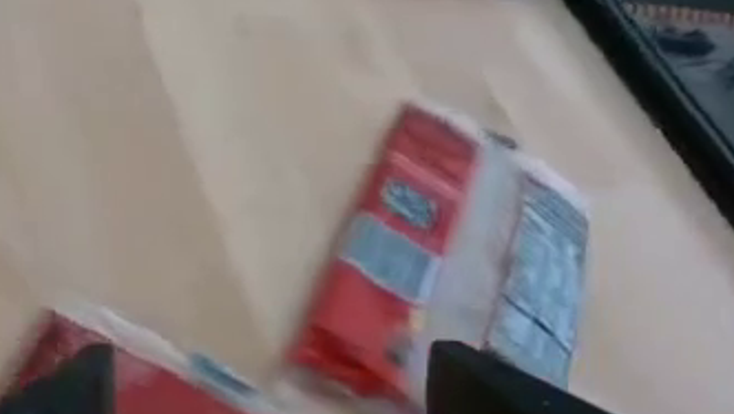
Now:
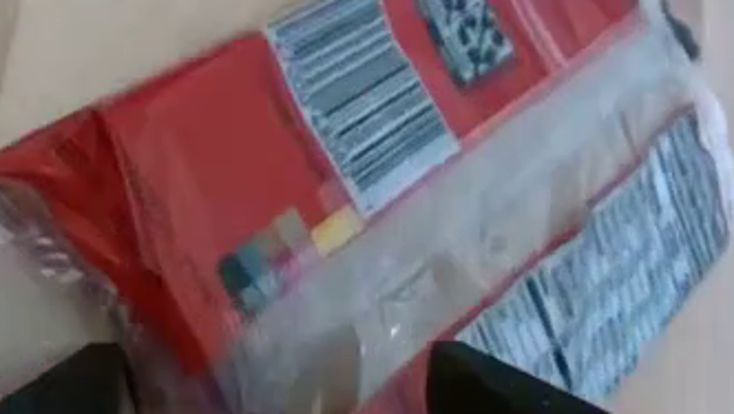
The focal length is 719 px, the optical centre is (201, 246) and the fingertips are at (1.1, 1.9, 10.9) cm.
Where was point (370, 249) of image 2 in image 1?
[434, 319]
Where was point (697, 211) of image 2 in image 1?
[558, 220]
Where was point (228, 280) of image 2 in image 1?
[390, 358]
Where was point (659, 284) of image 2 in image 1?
[564, 264]
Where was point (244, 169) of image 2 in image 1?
[373, 315]
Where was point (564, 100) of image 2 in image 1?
[471, 210]
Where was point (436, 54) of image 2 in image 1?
[409, 224]
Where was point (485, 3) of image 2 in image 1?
[413, 190]
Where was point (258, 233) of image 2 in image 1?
[390, 336]
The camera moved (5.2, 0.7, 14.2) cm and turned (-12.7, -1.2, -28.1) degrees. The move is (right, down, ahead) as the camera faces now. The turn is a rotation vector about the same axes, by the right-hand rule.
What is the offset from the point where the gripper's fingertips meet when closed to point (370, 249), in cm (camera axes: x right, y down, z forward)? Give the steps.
In image 1: (434, 319)
Lens distortion: too large to triangulate
Estimated depth ~ 11.4 cm
Right of the camera = (x - centre x) * depth / focal length = (370 - 201) * 11.4 / 719 = 2.7 cm
Down from the camera = (y - centre y) * depth / focal length = (249 - 246) * 11.4 / 719 = 0.0 cm
From the fingertips = (right, down, depth) - fingertips = (2.7, 0.0, 11.4) - (1.1, 1.9, 10.9) = (1.6, -1.9, 0.5) cm
If I closed now, would that point be between the fingertips? maybe
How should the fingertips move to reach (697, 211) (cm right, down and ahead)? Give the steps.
In image 1: (558, 220)
Lens distortion: small
With the camera's turn undone = (558, 220) rotated by (12.7, 1.2, 28.1) degrees = (587, 243)
Disparity in x = 587 - 697 = -110 px
Pixels from centre = 587 - 201 = 386 px
Depth = (focal length * move right - pixels from centre * move ahead) / disparity = (719 * 5.2 - 386 * 14.2) / (-110) = (3738.8 - 5481.2) / (-110) = -1742.4 / (-110) = 15.8 cm
Right of the camera = (x - centre x) * depth / focal length = (697 - 201) * 15.8 / 719 = 10.9 cm
Down from the camera = (y - centre y) * depth / focal length = (211 - 246) * 15.8 / 719 = -0.8 cm
From the fingertips = (right, down, depth) - fingertips = (10.9, -0.8, 15.8) - (1.1, 1.9, 10.9) = (9.8, -2.7, 4.9) cm
If I closed now, would that point be between the fingertips? no
